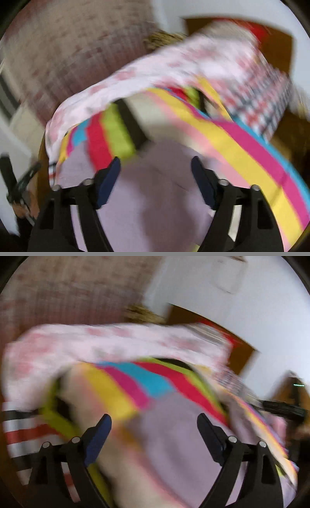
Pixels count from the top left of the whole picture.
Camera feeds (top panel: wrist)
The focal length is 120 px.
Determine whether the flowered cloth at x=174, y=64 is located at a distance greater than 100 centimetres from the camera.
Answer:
no
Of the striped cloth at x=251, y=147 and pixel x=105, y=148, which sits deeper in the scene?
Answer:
pixel x=105, y=148
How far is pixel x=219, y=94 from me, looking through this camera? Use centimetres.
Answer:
52.7
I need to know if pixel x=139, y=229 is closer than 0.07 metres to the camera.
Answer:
no
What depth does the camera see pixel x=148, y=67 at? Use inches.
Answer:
32.5
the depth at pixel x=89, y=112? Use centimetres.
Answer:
54.8
